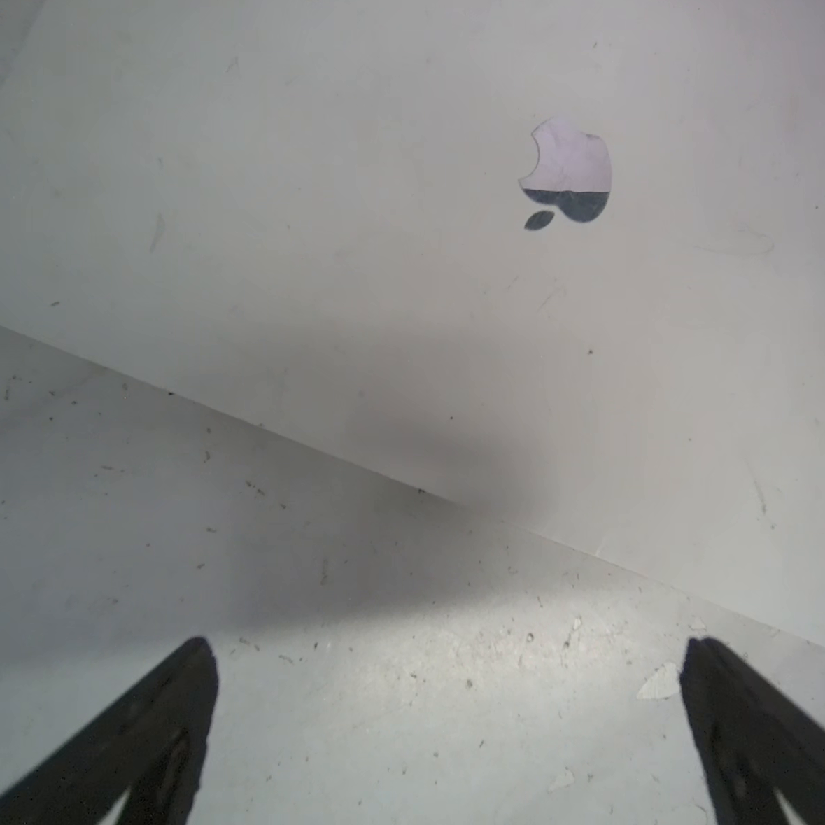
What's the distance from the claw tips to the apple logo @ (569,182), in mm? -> 134
